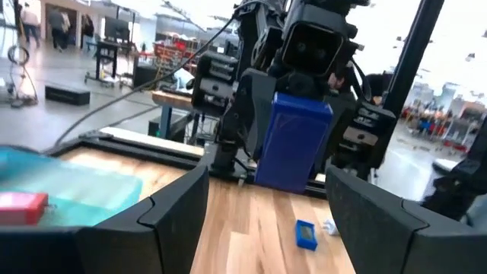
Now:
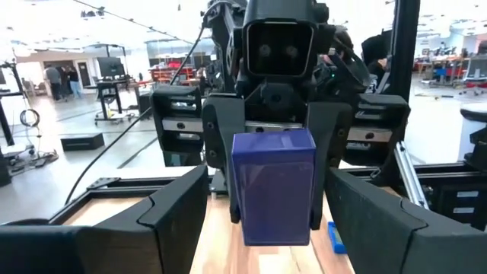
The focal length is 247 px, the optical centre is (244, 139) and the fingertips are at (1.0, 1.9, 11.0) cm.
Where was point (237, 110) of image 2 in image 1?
[270, 85]
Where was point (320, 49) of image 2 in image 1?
[341, 59]
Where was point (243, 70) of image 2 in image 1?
[278, 58]
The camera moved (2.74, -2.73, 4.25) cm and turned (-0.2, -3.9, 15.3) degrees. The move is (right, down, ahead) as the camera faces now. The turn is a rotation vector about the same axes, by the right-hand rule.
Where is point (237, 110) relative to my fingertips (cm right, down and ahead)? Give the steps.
Same point in image 1: (270, 85)
Lens distortion: small
With the camera's turn undone = (270, 85) rotated by (0.2, 3.9, -15.3) degrees = (271, 76)
Disparity in x = 271 − 237 = 34 px
Pixels from centre = 271 − 244 = 27 px
Depth = (focal length × move right − pixels from centre × move ahead) ÷ disparity = (247 × 2.74 − 27 × 4.25) ÷ 34 = (676.78 − 114.75) ÷ 34 = 562.03 ÷ 34 = 16.5 cm
Right of the camera = (x − centre x) × depth ÷ focal length = (237 − 244) × 16.5 ÷ 247 = -0.5 cm
Down from the camera = (y − centre y) × depth ÷ focal length = (110 − 139) × 16.5 ÷ 247 = -1.9 cm
From the fingertips = (right, down, depth) − fingertips = (-0.5, -1.9, 16.5) − (1.0, 1.9, 11.0) = (-1.5, -3.8, 5.5) cm
Between the fingers? no
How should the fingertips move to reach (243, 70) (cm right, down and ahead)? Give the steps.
Same point in image 1: (278, 58)
Lens distortion: small
With the camera's turn undone = (278, 58) rotated by (0.2, 3.9, -15.3) degrees = (272, 48)
Disparity in x = 272 − 243 = 29 px
Pixels from centre = 272 − 244 = 28 px
Depth = (focal length × move right − pixels from centre × move ahead) ÷ disparity = (247 × 2.74 − 28 × 4.25) ÷ 29 = (676.78 − 119) ÷ 29 = 557.78 ÷ 29 = 19.2 cm
Right of the camera = (x − centre x) × depth ÷ focal length = (243 − 244) × 19.2 ÷ 247 = -0.1 cm
Down from the camera = (y − centre y) × depth ÷ focal length = (70 − 139) × 19.2 ÷ 247 = -5.4 cm
From the fingertips = (right, down, depth) − fingertips = (-0.1, -5.4, 19.2) − (1.0, 1.9, 11.0) = (-1.1, -7.3, 8.2) cm
Between the fingers? no
